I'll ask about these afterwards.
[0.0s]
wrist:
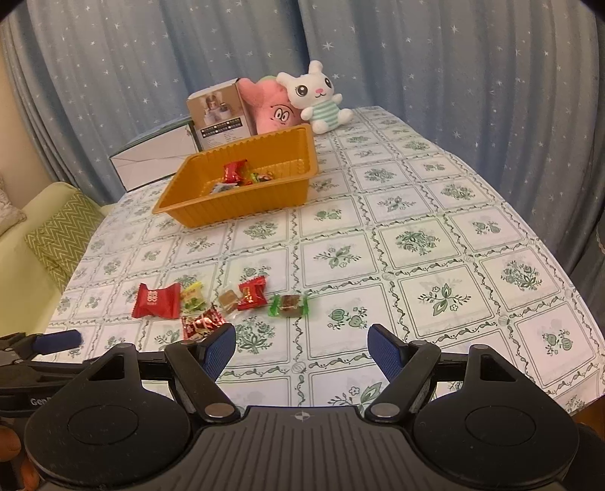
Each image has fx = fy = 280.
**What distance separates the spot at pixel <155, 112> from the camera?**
88.8 cm.

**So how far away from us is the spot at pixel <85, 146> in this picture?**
103.0 cm.

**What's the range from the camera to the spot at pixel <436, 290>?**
26.3 cm.

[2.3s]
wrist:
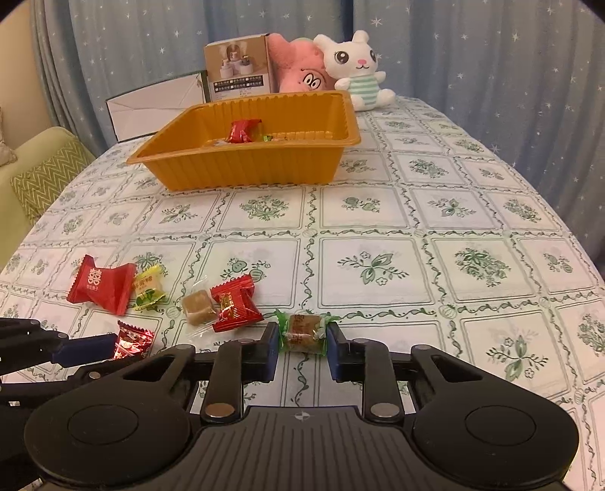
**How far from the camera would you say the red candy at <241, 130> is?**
37.8 cm.

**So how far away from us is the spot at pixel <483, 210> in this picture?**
25.8 cm.

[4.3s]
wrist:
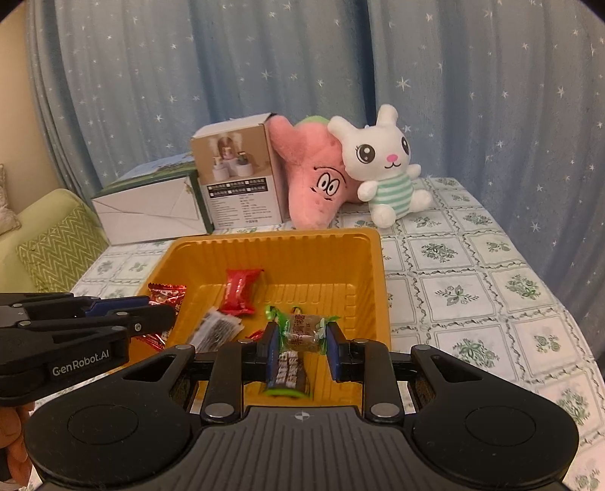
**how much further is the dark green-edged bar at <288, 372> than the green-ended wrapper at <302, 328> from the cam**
10.2 cm.

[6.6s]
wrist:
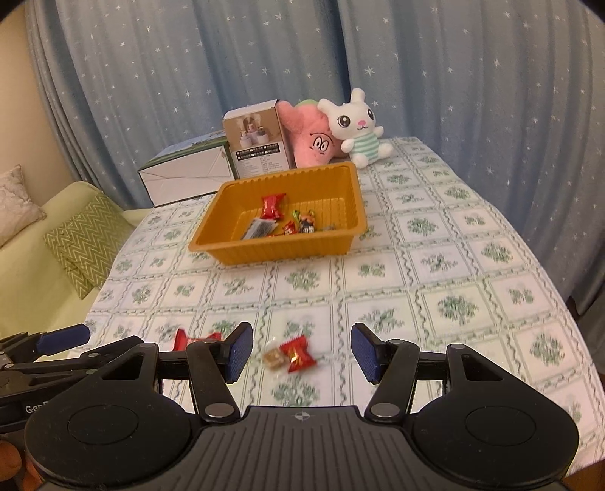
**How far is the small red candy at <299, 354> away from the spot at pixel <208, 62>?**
98.7 cm.

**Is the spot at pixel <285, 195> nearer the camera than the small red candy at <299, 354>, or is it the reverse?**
The small red candy at <299, 354>.

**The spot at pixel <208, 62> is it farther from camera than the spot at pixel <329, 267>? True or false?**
True.

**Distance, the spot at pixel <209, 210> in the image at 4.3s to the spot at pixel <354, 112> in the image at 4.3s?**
36.2 cm.

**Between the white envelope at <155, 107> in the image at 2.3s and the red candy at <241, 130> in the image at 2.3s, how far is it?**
31.4 cm.

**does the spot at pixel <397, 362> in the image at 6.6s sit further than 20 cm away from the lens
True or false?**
False.

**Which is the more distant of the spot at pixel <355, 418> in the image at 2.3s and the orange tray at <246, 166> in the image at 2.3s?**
The orange tray at <246, 166> in the image at 2.3s.

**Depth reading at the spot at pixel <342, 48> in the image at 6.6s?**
63.0 cm.

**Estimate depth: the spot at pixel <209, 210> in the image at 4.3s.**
49.0 cm.

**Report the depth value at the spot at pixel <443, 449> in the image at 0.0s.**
4.1 cm.

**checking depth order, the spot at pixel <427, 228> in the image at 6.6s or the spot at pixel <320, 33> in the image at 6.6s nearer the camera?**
The spot at pixel <427, 228> in the image at 6.6s.

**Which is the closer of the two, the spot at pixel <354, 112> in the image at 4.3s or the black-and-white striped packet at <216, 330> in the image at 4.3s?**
The black-and-white striped packet at <216, 330> in the image at 4.3s.

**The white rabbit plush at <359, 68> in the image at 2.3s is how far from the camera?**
44.5 cm.

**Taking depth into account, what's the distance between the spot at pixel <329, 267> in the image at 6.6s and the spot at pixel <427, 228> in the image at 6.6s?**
17.9 cm.

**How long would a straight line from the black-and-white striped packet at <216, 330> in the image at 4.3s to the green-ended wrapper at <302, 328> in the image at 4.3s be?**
17.7 cm.

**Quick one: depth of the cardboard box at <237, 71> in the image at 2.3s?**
47.7 cm.

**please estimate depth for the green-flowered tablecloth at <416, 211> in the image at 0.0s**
35.8 cm.

